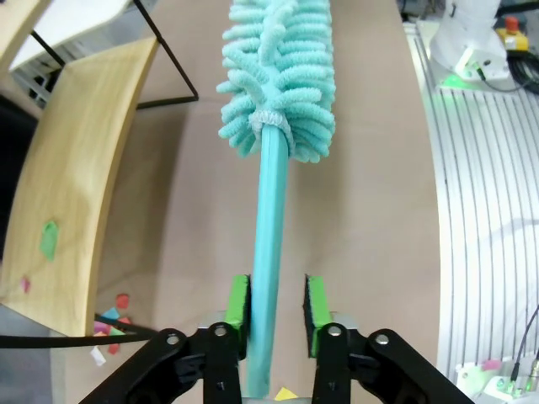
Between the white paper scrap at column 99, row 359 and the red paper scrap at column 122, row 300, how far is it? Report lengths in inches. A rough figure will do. around 5 in
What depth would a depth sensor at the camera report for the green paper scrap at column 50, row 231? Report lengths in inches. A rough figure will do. around 12 in
